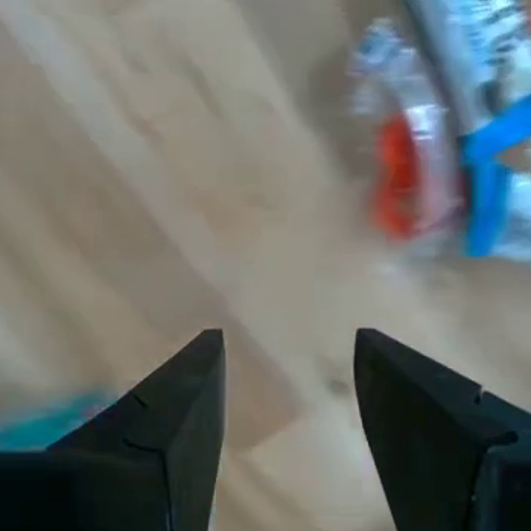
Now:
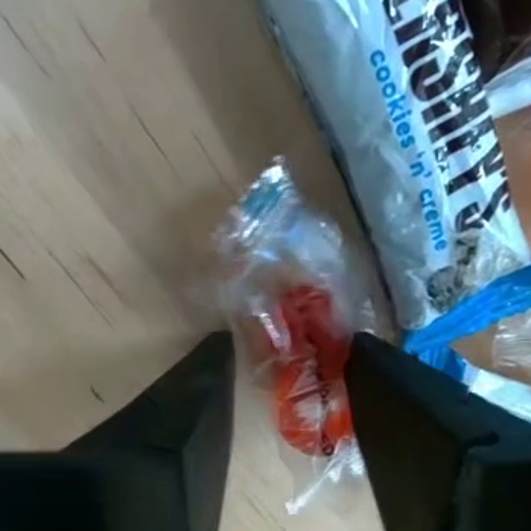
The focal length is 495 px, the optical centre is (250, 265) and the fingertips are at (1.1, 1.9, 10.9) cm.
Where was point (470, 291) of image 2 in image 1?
[508, 101]
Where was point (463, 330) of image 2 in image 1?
[506, 142]
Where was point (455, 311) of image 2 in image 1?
[498, 121]
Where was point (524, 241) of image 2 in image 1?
out of view
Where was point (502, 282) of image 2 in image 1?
[530, 99]
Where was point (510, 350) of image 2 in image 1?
out of view
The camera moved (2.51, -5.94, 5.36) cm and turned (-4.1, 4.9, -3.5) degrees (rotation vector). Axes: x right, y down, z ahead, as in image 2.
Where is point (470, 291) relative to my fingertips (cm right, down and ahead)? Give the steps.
Same point in image 1: (508, 101)
Lens distortion: small
With the camera's turn undone = (508, 101) rotated by (4.1, -4.9, 3.5) degrees = (472, 83)
Parallax in y = 83 - 291 = -208 px
Pixels from centre = 83 - 265 = -182 px
Depth = (focal length * move down - pixels from centre * move ahead) / parallax = (495 * (-5.94) - (-182) * 5.36) / (-208) = (-2940.3 - (-975.52)) / (-208) = -1964.78 / (-208) = 9.4 cm
Right of the camera = (x - centre x) * depth / focal length = (470 - 250) * 9.4 / 495 = 4.2 cm
Down from the camera = (y - centre y) * depth / focal length = (291 - 265) * 9.4 / 495 = 0.5 cm
From the fingertips = (right, down, depth) - fingertips = (4.2, 0.5, 9.4) - (1.1, 1.9, 10.9) = (3.1, -1.4, -1.5) cm
If I closed now, would that point be between the fingertips? no
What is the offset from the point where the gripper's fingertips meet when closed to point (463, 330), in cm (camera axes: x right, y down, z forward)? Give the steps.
Same point in image 1: (506, 142)
Lens distortion: small
With the camera's turn undone = (506, 142) rotated by (4.1, -4.9, 3.5) degrees = (467, 124)
Parallax in y = 124 - 330 = -206 px
Pixels from centre = 124 - 265 = -141 px
Depth = (focal length * move down - pixels from centre * move ahead) / parallax = (495 * (-5.94) - (-141) * 5.36) / (-206) = (-2940.3 - (-755.76)) / (-206) = -2184.54 / (-206) = 10.6 cm
Right of the camera = (x - centre x) * depth / focal length = (463 - 250) * 10.6 / 495 = 4.6 cm
Down from the camera = (y - centre y) * depth / focal length = (330 - 265) * 10.6 / 495 = 1.4 cm
From the fingertips = (right, down, depth) - fingertips = (4.6, 1.4, 10.6) - (1.1, 1.9, 10.9) = (3.5, -0.5, -0.3) cm
If I closed now, would that point be between the fingertips? maybe
